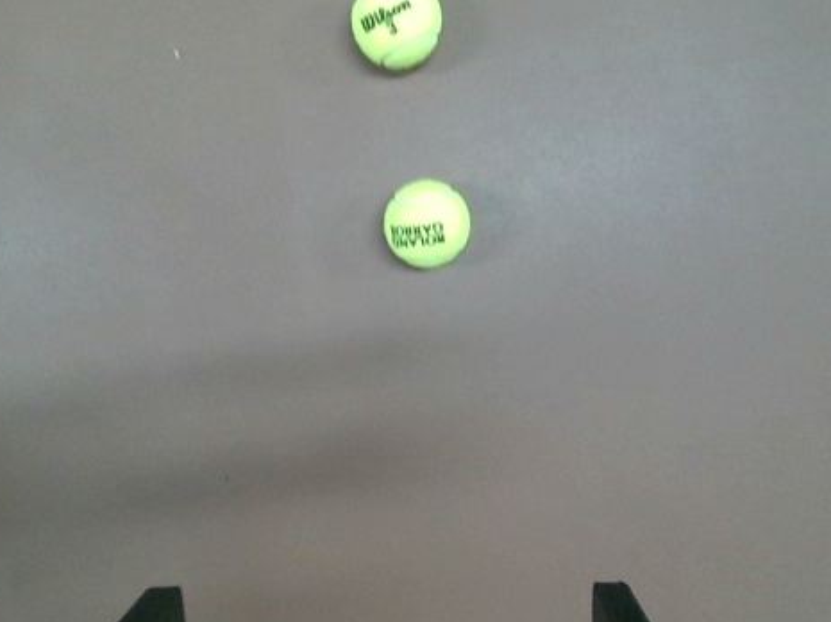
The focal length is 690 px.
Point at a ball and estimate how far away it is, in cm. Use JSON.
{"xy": [397, 11], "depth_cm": 50.0}
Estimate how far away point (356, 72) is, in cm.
56.8
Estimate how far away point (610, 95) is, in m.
0.566
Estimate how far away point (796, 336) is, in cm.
58.9
